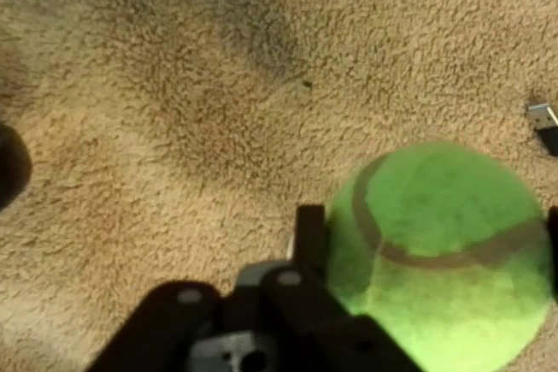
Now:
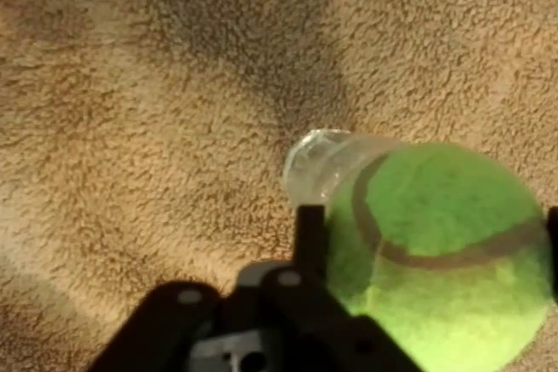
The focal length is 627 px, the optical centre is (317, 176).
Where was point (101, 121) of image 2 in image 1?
[130, 226]
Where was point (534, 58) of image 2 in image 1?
[501, 143]
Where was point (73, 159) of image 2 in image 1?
[108, 260]
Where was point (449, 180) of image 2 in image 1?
moved
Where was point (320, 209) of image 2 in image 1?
on the gripper
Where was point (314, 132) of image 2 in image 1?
hidden
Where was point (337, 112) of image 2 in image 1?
hidden
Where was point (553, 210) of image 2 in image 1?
on the gripper
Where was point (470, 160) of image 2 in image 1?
moved
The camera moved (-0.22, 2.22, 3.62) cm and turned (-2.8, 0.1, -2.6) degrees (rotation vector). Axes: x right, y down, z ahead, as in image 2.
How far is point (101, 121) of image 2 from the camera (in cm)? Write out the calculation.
In image 1: (130, 226)
Lens distortion: small
With the camera's turn undone = (130, 226) rotated by (2.8, -0.1, 2.6) degrees = (128, 187)
Shift in y = 187 - 121 = 66 px
Pixels from centre = 187 - 176 = 11 px
Depth = (focal length * move down - pixels from centre * move ahead) / shift = (627 * 2.22 - 11 * 3.62) / 66 = (1391.94 - 39.82) / 66 = 1352.12 / 66 = 20.5 cm
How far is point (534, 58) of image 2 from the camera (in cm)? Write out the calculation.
In image 1: (501, 143)
Lens distortion: small
With the camera's turn undone = (501, 143) rotated by (2.8, -0.1, 2.6) degrees = (502, 121)
Shift in y = 121 - 58 = 63 px
Pixels from centre = 121 - 176 = -55 px
Depth = (focal length * move down - pixels from centre * move ahead) / shift = (627 * 2.22 - (-55) * 3.62) / 63 = (1391.94 - (-199.1)) / 63 = 1591.04 / 63 = 25.3 cm
